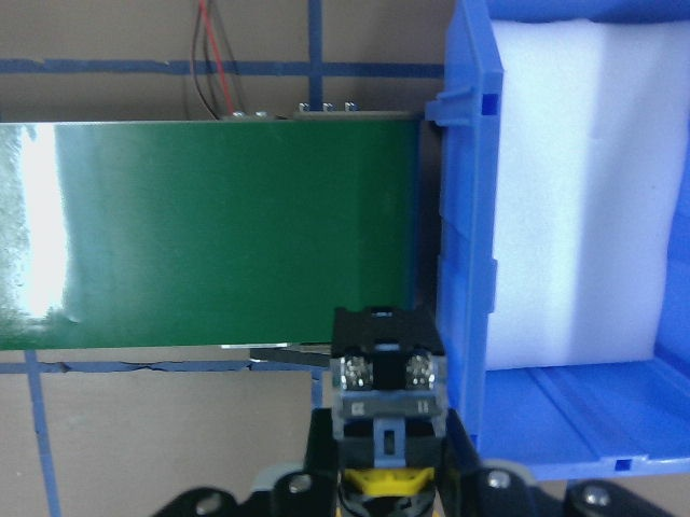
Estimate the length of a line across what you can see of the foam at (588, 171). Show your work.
Actual size ≈ 25.5 cm
Edge pixels: (585, 362), (592, 22)
Size in pixels = √((592 - 585)² + (362 - 22)²) = 340 px
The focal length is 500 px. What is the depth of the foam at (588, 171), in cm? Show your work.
Depth = focal length · actual size / size in pixels = 500 · 25.5 / 340 = 37.5 cm
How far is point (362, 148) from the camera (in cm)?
31.6
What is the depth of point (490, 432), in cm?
33.8
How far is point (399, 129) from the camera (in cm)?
31.4
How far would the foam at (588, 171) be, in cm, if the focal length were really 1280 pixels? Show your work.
Depth = focal length · actual size / size in pixels = 1280 · 25.5 / 340 = 96.0 cm
